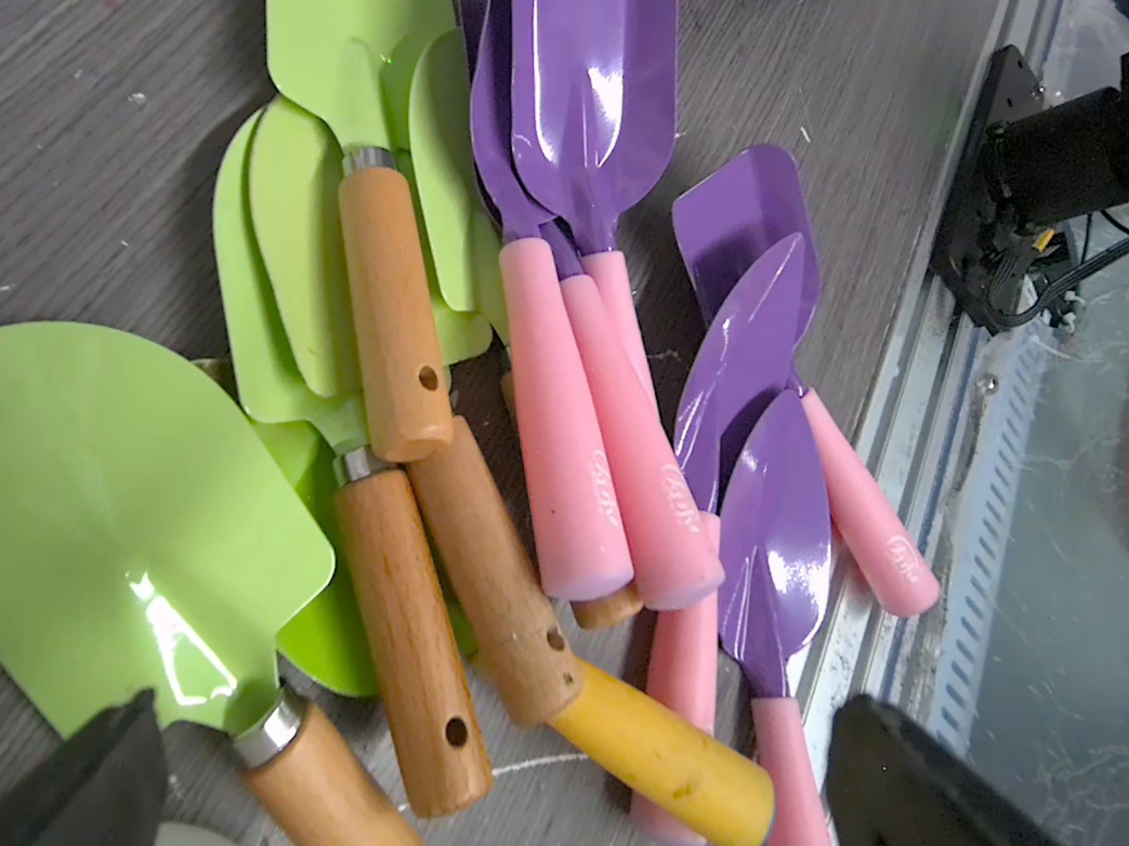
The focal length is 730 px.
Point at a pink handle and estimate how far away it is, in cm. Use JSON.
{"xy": [582, 550], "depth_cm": 19.0}
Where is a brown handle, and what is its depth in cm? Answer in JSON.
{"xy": [445, 766], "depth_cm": 17.2}
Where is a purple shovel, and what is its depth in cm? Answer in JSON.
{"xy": [596, 45], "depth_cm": 25.5}
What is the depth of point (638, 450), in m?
0.211
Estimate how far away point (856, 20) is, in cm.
40.3
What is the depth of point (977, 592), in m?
0.370
